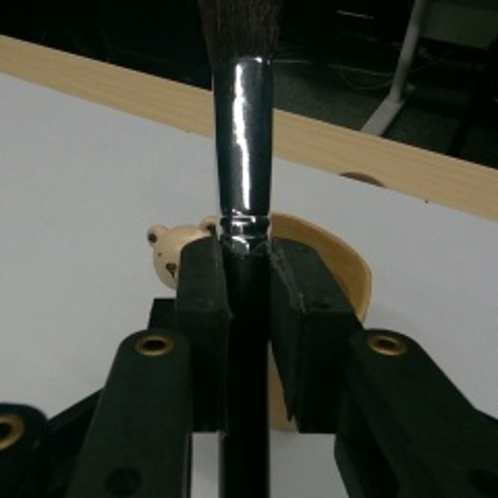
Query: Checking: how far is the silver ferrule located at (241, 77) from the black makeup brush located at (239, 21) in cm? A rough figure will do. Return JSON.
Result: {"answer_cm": 1}
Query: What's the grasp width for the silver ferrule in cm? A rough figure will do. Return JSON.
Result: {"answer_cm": 1}
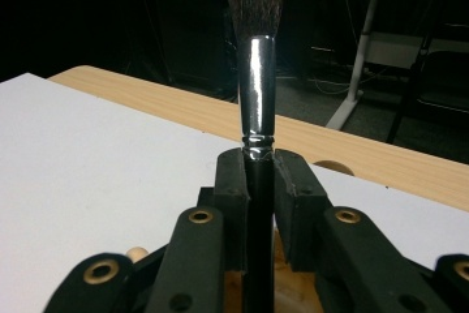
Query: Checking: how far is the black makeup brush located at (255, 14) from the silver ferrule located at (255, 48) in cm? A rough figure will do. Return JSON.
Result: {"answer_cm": 1}
